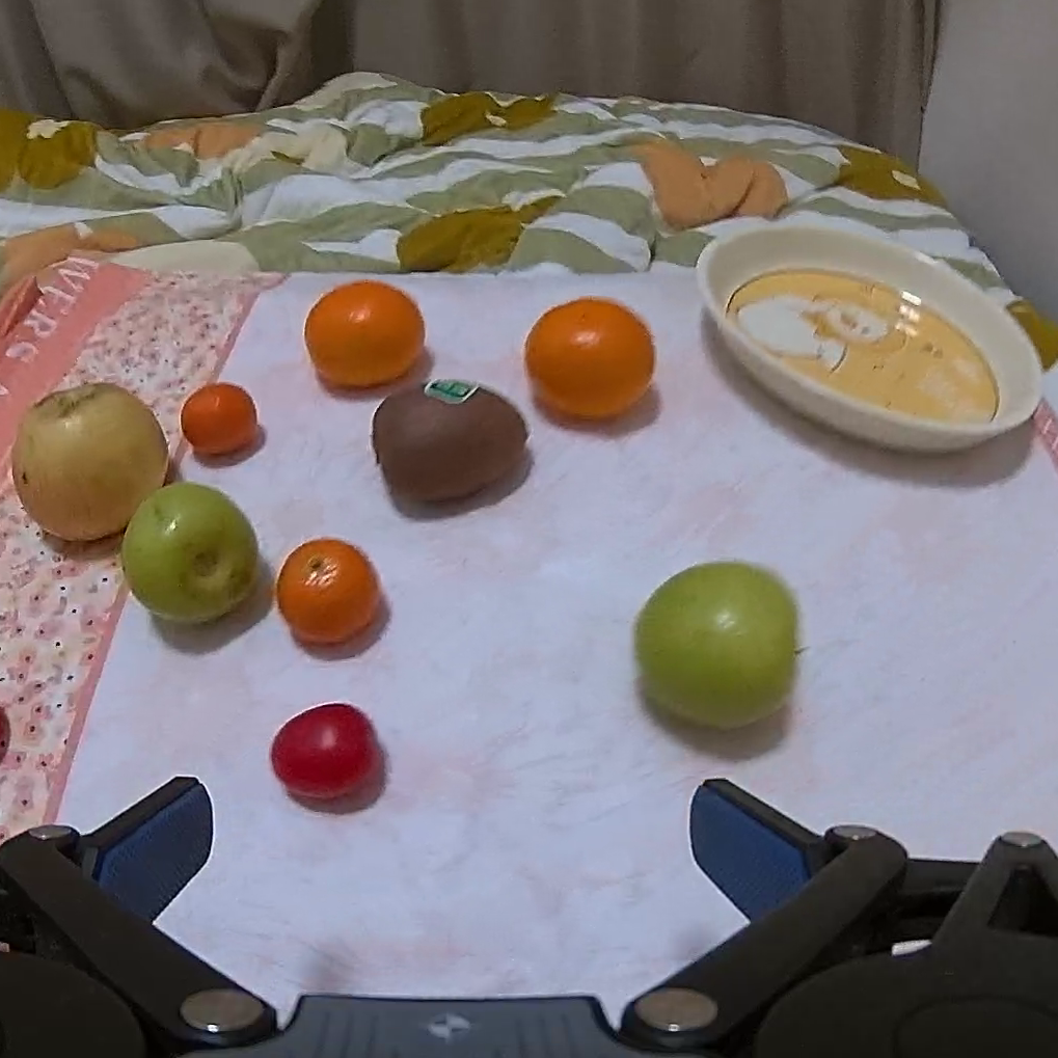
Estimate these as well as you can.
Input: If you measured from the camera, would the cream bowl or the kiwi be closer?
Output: the kiwi
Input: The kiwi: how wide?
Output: about 6.2 centimeters
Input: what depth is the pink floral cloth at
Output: about 26.5 centimeters
